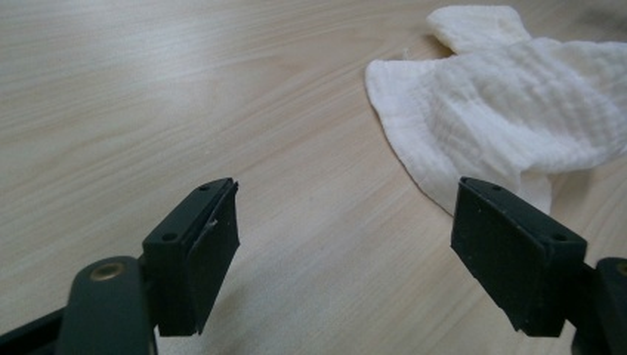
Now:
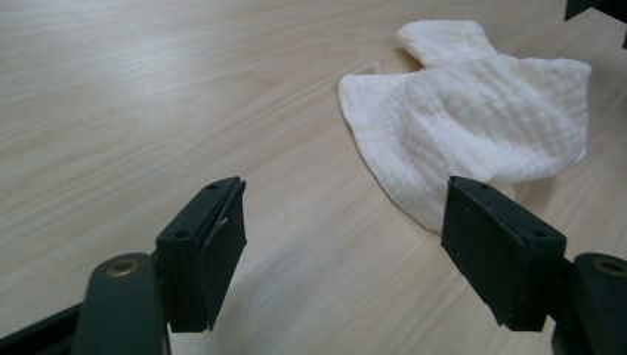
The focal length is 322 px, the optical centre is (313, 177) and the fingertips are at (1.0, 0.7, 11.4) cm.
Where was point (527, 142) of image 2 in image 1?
[568, 131]
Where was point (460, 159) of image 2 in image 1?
[496, 146]
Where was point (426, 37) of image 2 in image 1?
[457, 23]
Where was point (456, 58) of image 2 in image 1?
[489, 44]
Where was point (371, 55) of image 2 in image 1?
[399, 41]
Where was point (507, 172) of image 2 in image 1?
[547, 161]
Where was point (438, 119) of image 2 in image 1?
[472, 105]
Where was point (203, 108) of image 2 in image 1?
[229, 91]
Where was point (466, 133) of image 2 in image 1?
[502, 121]
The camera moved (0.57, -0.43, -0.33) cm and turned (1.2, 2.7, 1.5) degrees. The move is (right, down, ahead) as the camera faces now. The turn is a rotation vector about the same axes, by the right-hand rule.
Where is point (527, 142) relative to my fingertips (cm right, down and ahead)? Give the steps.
Match in image 1: (568, 131)
Lens distortion: small, but the point shifts too little to triangulate reliably
Depth by eye ≈ 16.7 cm
Right of the camera = (x - centre x) · depth / focal length = (527 - 313) · 16.7 / 322 = 11.1 cm
Down from the camera = (y - centre y) · depth / focal length = (142 - 177) · 16.7 / 322 = -1.8 cm
Offset = (right, down, depth) - fingertips = (11.1, -1.8, 16.7) - (1.0, 0.7, 11.4) = (10.1, -2.5, 5.3) cm
If I closed now, would that point be between the fingertips? no
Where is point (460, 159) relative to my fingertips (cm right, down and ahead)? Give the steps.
Match in image 1: (496, 146)
Lens distortion: small
Without the rotation = (496, 146) rotated by (-1.2, -2.7, -1.5) degrees = (475, 149)
Disparity in x = 475 - 460 = 15 px
Pixels from centre = 475 - 313 = 162 px
Depth = (focal length · move right - pixels from centre · move ahead) / disparity = (322 · 0.57 - 162 · (-0.33)) / 15 = (183.54 - (-53.46)) / 15 = 237 / 15 = 15.8 cm
Right of the camera = (x - centre x) · depth / focal length = (460 - 313) · 15.8 / 322 = 7.2 cm
Down from the camera = (y - centre y) · depth / focal length = (159 - 177) · 15.8 / 322 = -0.9 cm
Offset = (right, down, depth) - fingertips = (7.2, -0.9, 15.8) - (1.0, 0.7, 11.4) = (6.2, -1.6, 4.4) cm
If I closed now, would that point be between the fingertips? no
